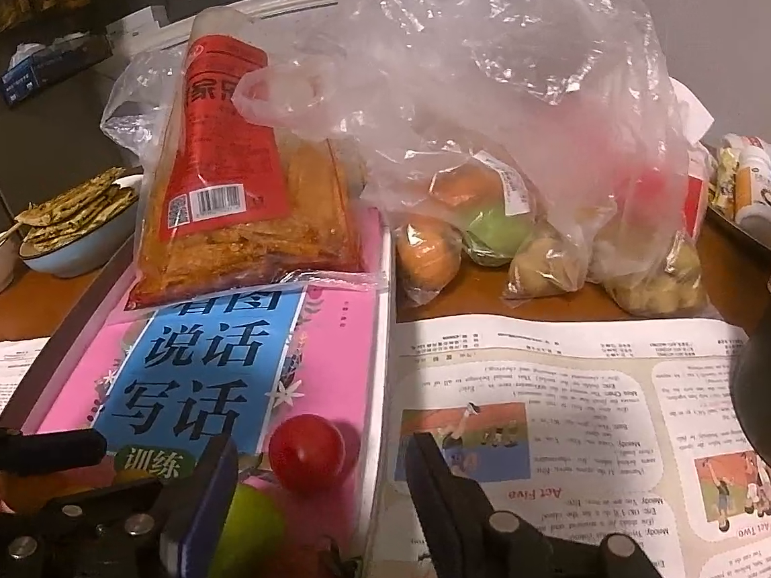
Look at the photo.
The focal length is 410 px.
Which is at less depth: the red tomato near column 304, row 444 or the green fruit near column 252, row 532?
green fruit

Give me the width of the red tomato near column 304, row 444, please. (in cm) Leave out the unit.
3.1

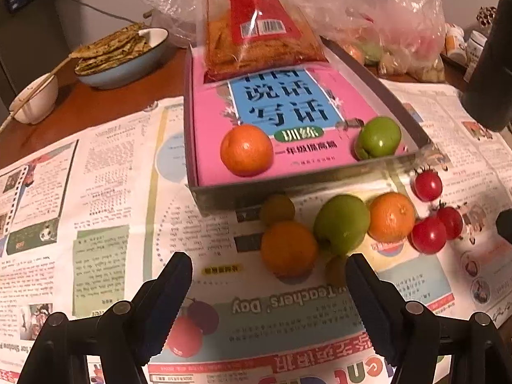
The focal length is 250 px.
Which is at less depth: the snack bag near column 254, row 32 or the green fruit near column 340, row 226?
green fruit

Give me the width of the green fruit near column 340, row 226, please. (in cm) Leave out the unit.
3.7

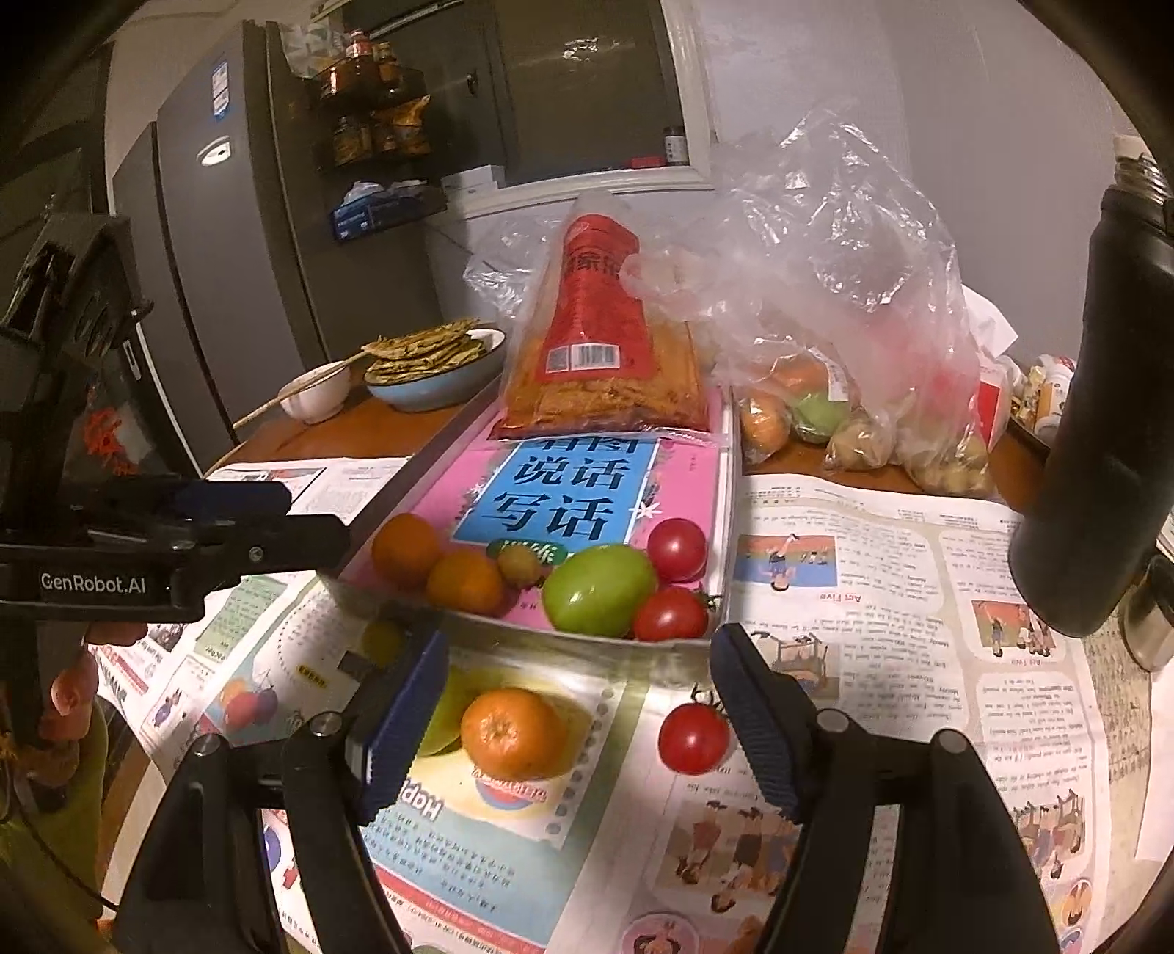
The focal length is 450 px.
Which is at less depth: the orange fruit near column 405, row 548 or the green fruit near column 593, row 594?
green fruit

